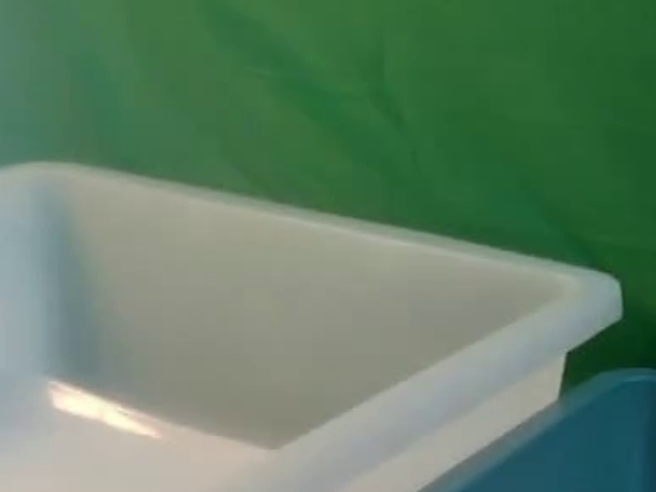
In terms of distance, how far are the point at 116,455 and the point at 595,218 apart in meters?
0.300

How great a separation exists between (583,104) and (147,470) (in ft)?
1.014

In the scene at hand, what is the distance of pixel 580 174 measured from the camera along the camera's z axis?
2.520 ft

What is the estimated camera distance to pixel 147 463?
0.864 metres

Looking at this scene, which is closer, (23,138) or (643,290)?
(643,290)

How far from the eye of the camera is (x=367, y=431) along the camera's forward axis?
0.579 metres

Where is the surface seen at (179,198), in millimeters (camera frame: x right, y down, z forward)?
(-81, -26, 889)

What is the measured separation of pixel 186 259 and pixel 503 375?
0.932 feet

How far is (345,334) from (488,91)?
149 mm

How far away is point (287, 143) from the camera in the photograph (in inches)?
34.85

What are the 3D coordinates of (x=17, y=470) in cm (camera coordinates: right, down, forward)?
(-16.3, 12.1, 87.1)

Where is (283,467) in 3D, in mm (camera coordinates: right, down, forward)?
(-15, 77, 550)

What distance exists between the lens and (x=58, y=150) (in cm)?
100.3

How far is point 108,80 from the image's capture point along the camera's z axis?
960mm

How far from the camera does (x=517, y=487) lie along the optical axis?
672 mm

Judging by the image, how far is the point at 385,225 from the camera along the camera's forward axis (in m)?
0.851

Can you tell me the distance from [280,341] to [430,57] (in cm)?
17.6

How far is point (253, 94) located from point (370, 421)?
0.346m

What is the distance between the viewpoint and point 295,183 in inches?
34.95
